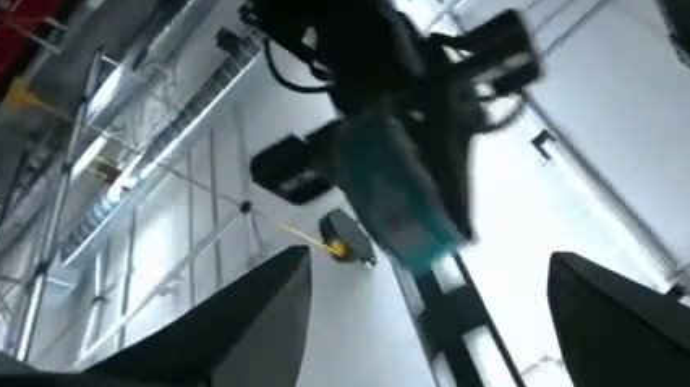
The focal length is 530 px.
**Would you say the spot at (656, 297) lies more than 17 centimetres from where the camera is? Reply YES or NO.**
NO.

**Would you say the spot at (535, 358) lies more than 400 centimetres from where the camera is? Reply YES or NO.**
NO.

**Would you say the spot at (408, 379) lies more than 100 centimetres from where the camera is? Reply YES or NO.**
YES.

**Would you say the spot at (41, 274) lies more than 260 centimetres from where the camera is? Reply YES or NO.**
YES.

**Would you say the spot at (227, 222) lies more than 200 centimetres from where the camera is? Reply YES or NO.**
YES.

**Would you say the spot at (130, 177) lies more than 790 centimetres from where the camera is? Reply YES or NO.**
NO.

